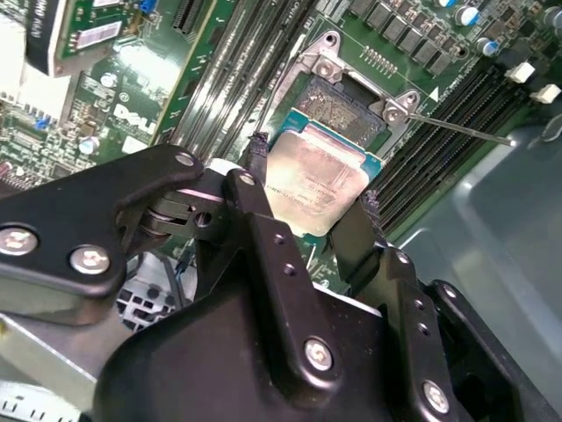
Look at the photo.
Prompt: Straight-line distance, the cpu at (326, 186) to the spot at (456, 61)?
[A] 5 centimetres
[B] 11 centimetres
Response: B

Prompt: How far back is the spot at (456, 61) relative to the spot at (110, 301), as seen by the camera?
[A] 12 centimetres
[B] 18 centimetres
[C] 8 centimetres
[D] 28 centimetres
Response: A

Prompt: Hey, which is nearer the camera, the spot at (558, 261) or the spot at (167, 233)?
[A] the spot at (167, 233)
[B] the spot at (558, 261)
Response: A

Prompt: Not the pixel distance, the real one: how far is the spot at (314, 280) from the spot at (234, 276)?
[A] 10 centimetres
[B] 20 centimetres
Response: B

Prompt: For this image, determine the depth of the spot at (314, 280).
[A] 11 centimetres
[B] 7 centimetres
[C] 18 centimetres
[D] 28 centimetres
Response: D

